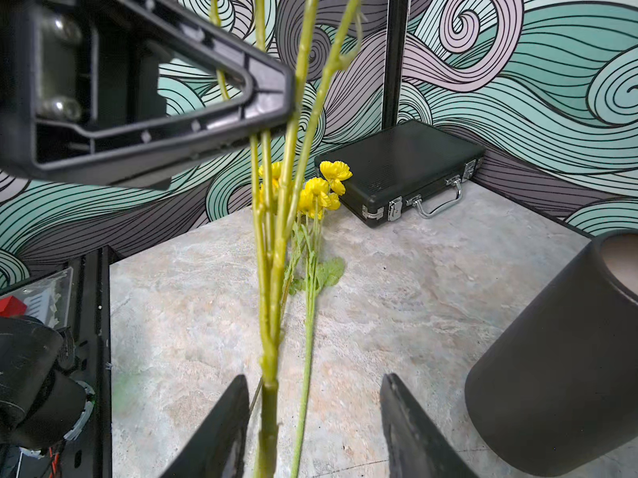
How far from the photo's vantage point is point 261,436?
0.11 metres

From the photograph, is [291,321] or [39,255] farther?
[39,255]

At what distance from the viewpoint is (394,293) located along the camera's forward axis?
418 mm

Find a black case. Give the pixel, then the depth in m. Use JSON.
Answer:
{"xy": [405, 170], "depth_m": 0.545}

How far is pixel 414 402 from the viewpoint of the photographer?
8.0 centimetres

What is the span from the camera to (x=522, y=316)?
8.94 inches

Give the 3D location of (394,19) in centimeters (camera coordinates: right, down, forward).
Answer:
(17.2, -47.2, 61.9)

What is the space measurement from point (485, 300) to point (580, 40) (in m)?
0.38

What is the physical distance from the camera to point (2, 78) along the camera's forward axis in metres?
0.08

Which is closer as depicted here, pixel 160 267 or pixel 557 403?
pixel 557 403

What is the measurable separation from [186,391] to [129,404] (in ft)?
0.23

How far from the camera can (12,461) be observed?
0.27 meters

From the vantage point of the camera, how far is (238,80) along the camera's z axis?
0.09 meters

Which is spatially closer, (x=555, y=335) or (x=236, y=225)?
(x=555, y=335)

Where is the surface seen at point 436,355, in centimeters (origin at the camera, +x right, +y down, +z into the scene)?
(14.9, 13.8, 34.7)

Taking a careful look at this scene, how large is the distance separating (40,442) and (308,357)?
0.29 meters

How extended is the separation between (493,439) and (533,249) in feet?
1.05

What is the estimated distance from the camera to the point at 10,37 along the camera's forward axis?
0.249 ft
